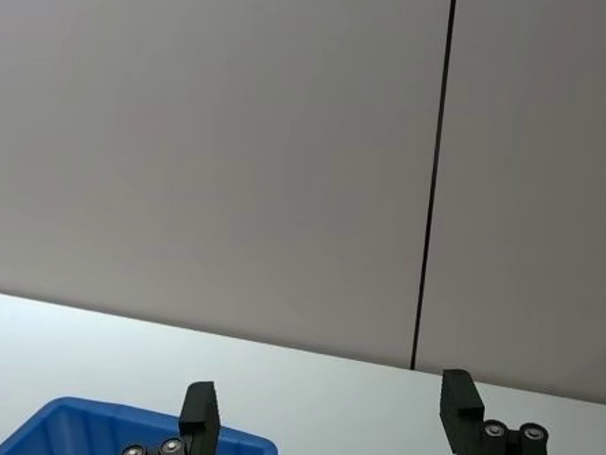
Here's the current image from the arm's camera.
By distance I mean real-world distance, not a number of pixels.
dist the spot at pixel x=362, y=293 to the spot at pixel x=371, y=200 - 100 mm
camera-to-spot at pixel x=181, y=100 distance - 542 mm
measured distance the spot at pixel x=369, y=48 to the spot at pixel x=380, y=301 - 245 mm
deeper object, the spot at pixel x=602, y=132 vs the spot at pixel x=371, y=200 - the spot at pixel x=371, y=200
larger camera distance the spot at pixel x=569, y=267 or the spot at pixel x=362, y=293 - the spot at pixel x=362, y=293
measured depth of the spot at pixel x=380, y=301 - 548 mm
